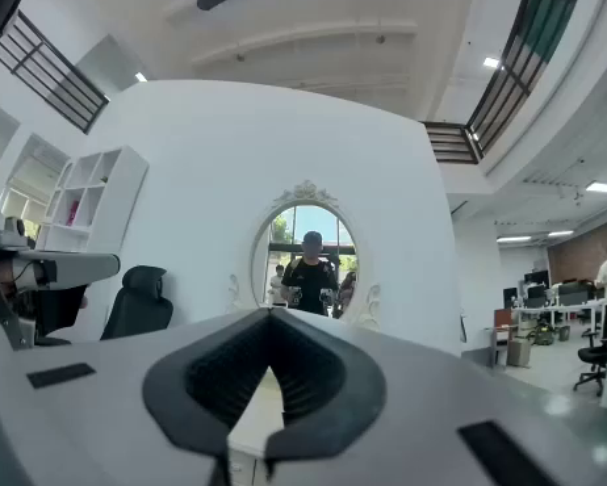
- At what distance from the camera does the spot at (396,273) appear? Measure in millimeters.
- 803 mm.
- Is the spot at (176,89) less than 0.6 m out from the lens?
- No.
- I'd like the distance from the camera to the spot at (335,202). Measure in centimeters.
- 86.5 cm.
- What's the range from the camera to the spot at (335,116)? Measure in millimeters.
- 1039 mm.
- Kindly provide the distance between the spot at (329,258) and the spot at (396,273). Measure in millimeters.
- 289 mm.
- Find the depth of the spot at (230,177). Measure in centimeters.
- 102.1 cm.
